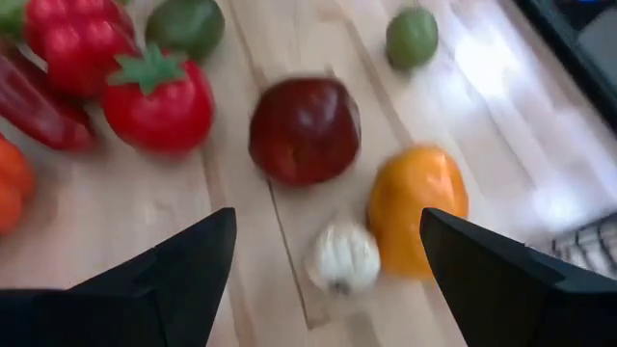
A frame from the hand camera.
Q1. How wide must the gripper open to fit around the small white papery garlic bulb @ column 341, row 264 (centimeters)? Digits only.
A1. 4.2

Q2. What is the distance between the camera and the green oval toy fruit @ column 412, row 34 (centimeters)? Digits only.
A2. 28.1

